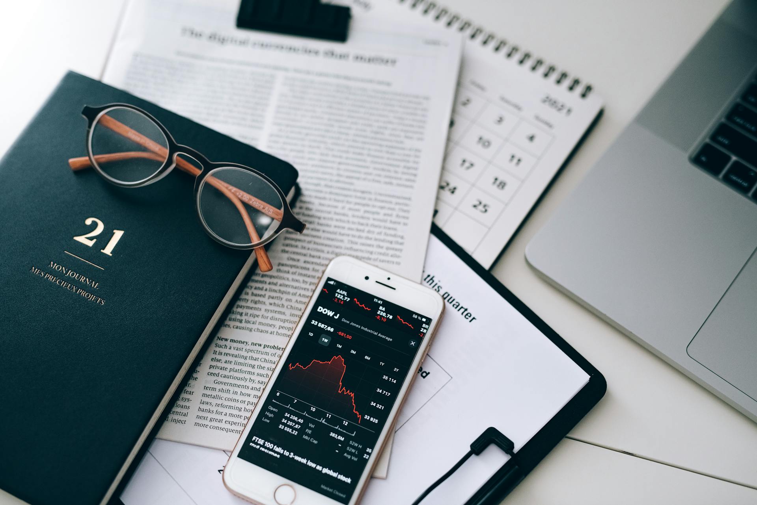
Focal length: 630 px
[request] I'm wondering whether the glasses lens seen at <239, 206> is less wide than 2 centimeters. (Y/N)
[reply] N.
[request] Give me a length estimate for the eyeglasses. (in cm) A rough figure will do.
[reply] About 14 centimeters.
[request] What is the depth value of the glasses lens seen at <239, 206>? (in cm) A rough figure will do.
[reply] About 34 centimeters.
